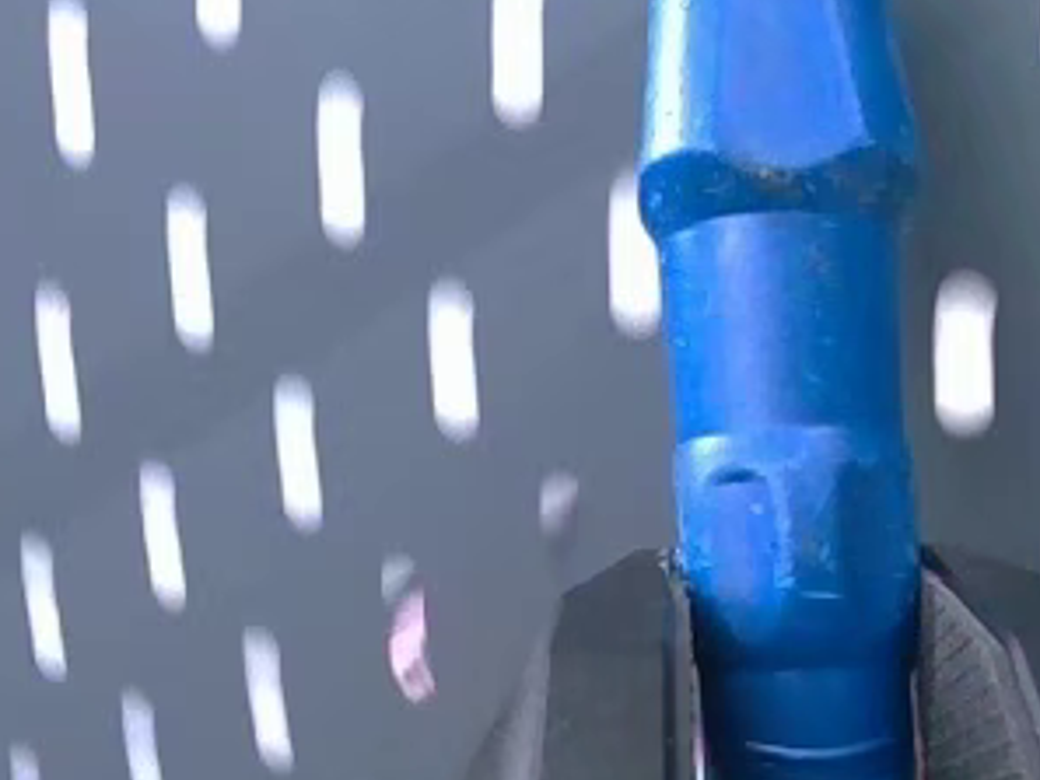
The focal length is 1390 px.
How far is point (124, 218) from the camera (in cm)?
15.4
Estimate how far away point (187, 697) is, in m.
0.168
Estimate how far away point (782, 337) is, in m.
0.093
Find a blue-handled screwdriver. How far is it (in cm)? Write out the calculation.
Location: (782, 316)
Edges: (679, 545), (914, 538)
Size in pixels = sqrt((914 - 679)^2 + (545 - 538)^2) = 235 px
Real size ≈ 1.6 cm
Distance = focal length * real size / size in pixels = 1390 * 1.6 / 235 = 9.5 cm
